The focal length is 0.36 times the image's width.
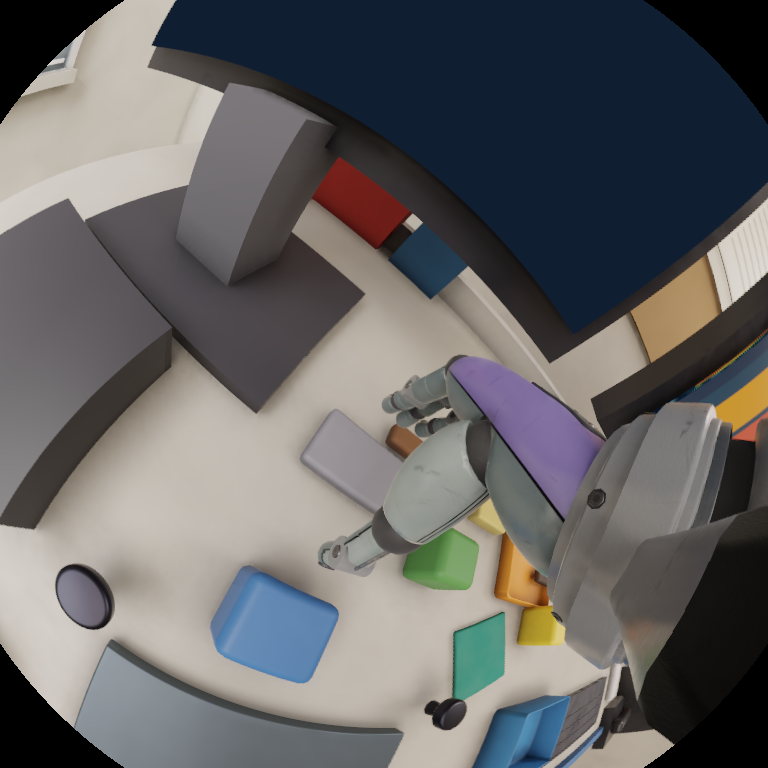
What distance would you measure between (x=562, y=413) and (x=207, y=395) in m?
0.221

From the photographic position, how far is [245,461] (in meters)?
0.183

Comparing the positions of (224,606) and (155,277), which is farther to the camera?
(155,277)

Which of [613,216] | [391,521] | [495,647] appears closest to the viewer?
[391,521]

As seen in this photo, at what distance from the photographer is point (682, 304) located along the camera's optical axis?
26.90 inches

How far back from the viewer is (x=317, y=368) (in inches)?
10.54

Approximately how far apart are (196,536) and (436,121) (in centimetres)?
30.7

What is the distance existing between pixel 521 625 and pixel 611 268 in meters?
0.425

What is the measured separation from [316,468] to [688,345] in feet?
1.545

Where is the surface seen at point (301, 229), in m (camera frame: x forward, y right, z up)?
(0.367, -0.125, 0.234)

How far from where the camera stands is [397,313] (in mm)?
409

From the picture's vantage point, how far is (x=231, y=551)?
5.69 inches

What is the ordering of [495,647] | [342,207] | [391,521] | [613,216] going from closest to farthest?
[391,521] → [613,216] → [495,647] → [342,207]

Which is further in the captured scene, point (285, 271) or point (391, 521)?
point (285, 271)

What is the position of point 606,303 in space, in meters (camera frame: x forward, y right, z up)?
(0.152, 0.162, 0.059)

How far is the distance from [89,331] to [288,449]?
0.568ft

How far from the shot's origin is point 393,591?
0.646ft

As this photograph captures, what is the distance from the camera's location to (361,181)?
397mm

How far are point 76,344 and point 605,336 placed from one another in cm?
150.5

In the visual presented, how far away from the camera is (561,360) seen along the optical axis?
1147 millimetres

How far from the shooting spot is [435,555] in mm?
194

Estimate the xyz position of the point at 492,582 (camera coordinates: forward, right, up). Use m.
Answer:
(0.266, 0.134, -0.245)

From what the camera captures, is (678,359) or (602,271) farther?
(678,359)
